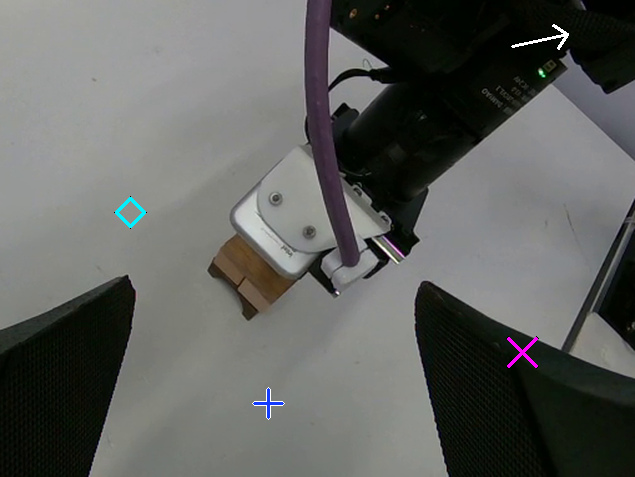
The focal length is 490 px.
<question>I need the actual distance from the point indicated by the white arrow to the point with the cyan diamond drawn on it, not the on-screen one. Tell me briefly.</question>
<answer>Best guess: 36.6 cm.</answer>
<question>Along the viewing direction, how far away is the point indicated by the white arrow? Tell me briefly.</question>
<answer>The camera is 19.1 cm from the point indicated by the white arrow.</answer>
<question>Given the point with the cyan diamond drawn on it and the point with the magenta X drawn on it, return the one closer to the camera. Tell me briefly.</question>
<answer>The point with the magenta X drawn on it sits closer.</answer>
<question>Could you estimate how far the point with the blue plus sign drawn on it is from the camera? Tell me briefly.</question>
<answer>That's 41.2 cm.</answer>
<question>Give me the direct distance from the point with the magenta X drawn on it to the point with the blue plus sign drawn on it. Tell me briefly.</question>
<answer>Close to 35.1 cm.</answer>
